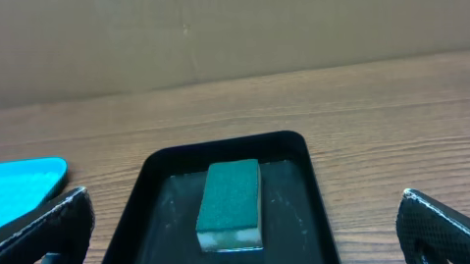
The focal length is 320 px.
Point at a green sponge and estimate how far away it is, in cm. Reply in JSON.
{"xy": [230, 214], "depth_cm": 29.0}
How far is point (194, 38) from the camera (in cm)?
60.9
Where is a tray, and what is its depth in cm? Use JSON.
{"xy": [153, 241], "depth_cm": 31.5}
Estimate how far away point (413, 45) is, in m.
0.587
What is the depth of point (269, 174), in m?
0.374
